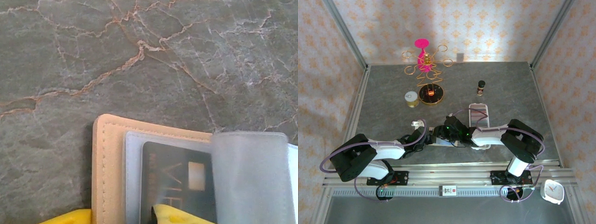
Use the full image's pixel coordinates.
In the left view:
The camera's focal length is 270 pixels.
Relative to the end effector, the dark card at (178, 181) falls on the right.
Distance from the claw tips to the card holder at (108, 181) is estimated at 1.5cm.
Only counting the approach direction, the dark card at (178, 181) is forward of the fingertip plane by 1.5cm.
